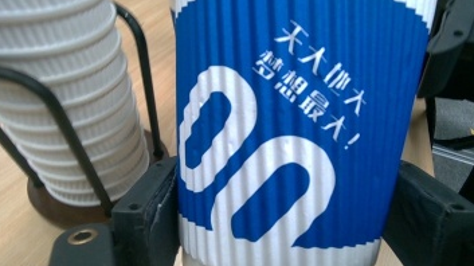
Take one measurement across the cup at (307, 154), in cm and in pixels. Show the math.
Real size ≈ 5.3 cm
Edge pixels: (179, 154), (400, 154)
Apparent size = 400 - 179 = 221 px
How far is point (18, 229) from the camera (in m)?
0.208
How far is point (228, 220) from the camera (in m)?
0.066
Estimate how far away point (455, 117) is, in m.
1.479
